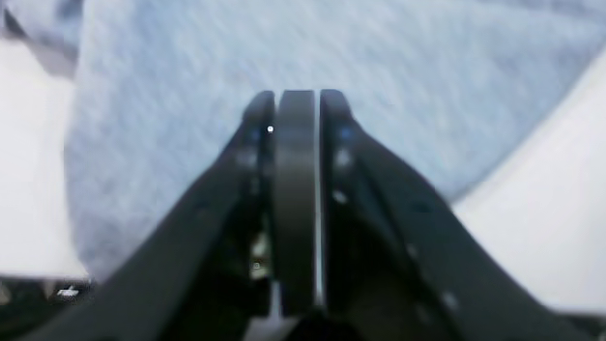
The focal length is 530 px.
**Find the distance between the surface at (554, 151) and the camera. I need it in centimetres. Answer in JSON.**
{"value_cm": 20.7}

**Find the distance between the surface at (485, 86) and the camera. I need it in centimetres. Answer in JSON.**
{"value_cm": 20.7}

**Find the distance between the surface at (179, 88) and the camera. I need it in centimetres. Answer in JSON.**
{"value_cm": 19.1}

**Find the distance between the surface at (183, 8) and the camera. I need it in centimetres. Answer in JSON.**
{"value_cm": 19.6}

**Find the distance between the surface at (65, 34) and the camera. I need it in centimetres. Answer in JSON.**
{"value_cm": 20.1}

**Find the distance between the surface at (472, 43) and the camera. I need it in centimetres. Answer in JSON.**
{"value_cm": 21.0}

